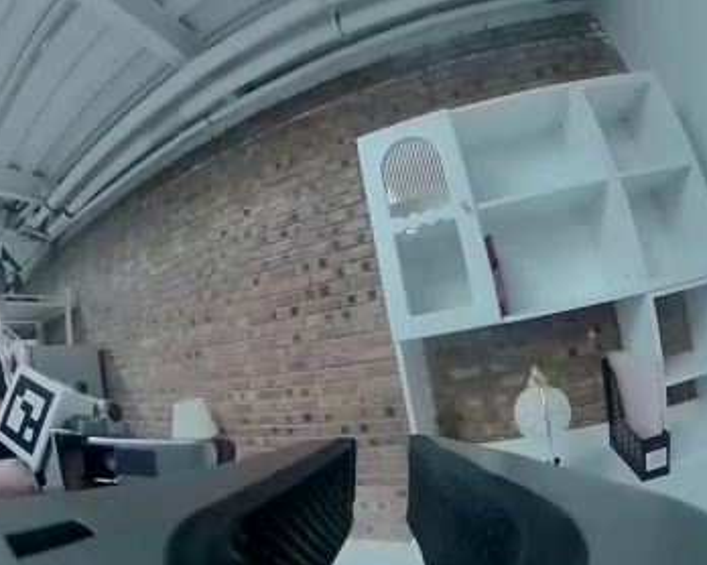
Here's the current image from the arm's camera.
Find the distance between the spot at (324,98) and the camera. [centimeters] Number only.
145.5
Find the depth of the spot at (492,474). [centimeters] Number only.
7.2
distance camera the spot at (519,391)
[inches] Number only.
39.0
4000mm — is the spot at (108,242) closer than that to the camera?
Yes
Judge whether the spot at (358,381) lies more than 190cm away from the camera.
No
